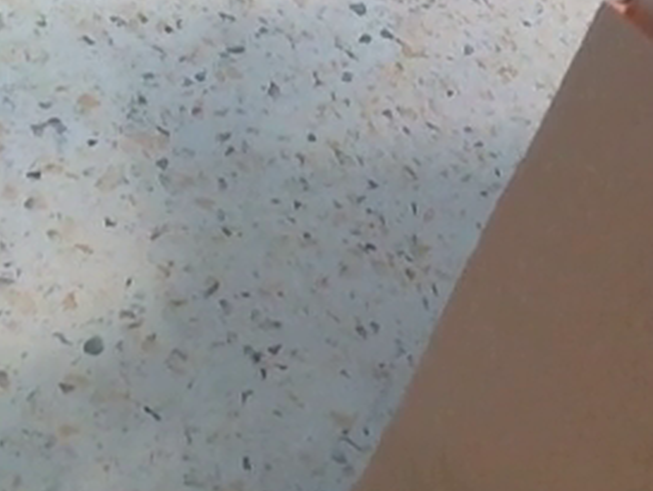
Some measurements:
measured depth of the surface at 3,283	15.7 cm.
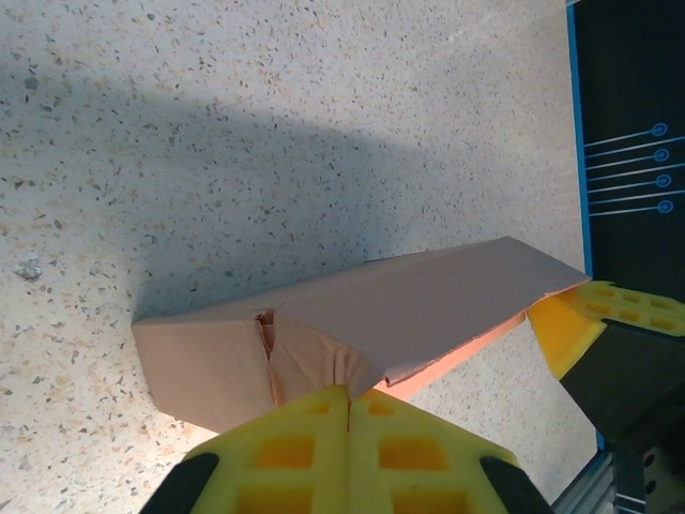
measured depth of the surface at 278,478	5.8 cm.
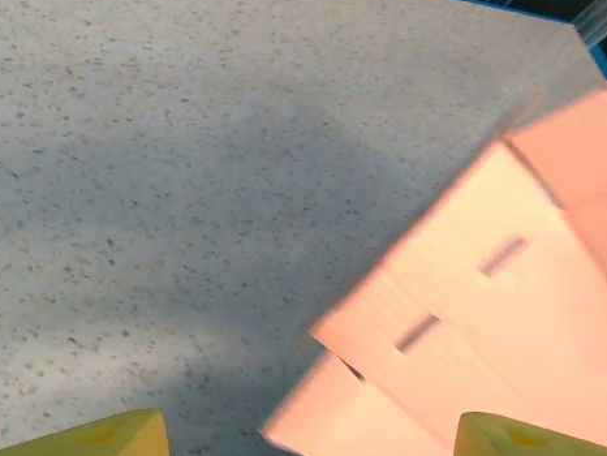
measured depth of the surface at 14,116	28.9 cm.
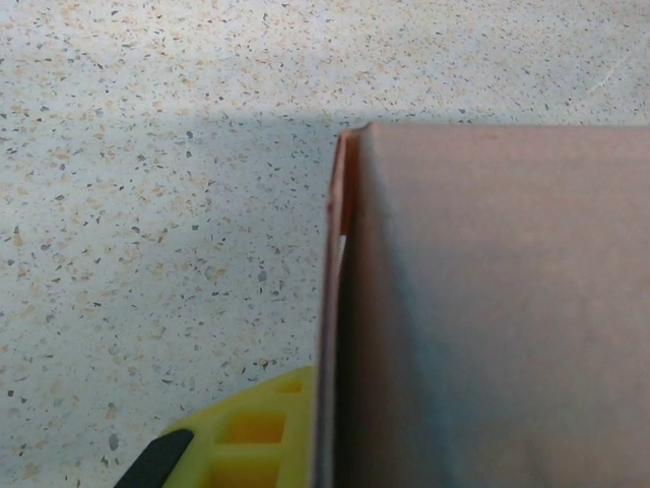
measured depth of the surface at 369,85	24.5 cm.
